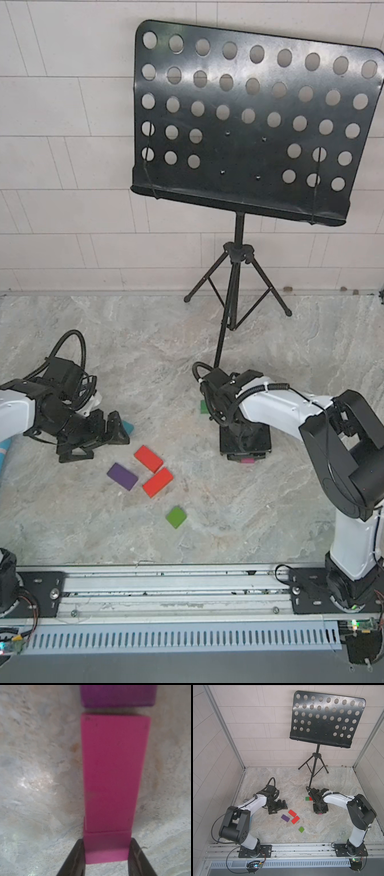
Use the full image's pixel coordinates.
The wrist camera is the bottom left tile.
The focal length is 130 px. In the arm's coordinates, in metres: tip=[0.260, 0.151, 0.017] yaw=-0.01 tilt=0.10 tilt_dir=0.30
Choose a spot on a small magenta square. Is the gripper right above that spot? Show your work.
Small magenta square: pixel (106, 849)
Where the gripper would land: (107, 842)
Gap right in the image ≈ -0.001 m
Gap up in the image ≈ 0.004 m
Image right, in the arm's axes = (cos(yaw), sin(yaw)) = (cos(-0.01), sin(-0.01)) = (1.000, -0.010)
Image up, in the arm's axes = (-sin(yaw), cos(yaw)) = (0.010, 1.000)
Move = gap right × image right + gap up × image up = -0.001 × (1.000, -0.010) + 0.004 × (0.010, 1.000) = (-0.001, 0.004) m
New position = tip + move = (0.260, 0.151) + (-0.001, 0.004) = (0.259, 0.155) m
Length of the move = √((-0.001)² + 0.004²) = 0.004 m
Lined up (within 0.02 m)? 0.004 < 0.02, so yes
